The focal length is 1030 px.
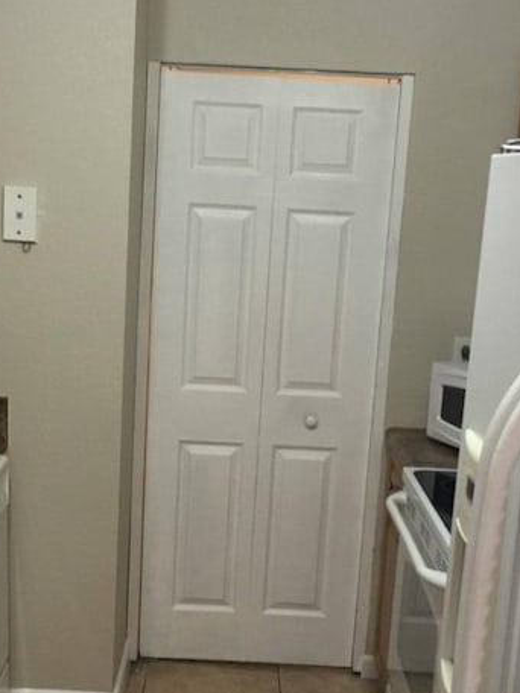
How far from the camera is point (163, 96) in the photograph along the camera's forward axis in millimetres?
3248

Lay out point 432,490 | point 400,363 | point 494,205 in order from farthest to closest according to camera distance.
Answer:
point 400,363
point 432,490
point 494,205

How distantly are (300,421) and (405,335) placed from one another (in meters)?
0.45

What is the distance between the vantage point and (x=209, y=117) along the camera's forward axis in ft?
10.7

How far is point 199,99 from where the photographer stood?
326cm

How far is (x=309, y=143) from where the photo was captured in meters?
3.30

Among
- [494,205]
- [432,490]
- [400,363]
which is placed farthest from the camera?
[400,363]

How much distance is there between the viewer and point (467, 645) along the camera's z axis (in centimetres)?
124

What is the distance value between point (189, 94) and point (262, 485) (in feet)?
4.21

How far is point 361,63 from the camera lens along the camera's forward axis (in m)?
3.23

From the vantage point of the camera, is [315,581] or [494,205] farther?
[315,581]

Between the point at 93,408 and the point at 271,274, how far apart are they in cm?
76

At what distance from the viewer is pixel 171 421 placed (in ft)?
11.2

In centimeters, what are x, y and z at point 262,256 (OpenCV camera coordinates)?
(1, -29, 334)

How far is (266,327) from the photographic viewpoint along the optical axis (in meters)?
3.38

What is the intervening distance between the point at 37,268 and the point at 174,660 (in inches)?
59.3

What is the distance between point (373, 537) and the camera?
11.4 ft

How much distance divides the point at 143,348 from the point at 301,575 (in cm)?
95

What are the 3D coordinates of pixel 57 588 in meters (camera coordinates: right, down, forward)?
(-0.61, 0.73, 3.04)

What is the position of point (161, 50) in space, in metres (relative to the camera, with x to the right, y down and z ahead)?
(-0.30, -0.89, 3.21)

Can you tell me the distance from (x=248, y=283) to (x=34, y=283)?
0.75 meters

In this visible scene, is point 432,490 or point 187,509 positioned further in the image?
point 187,509
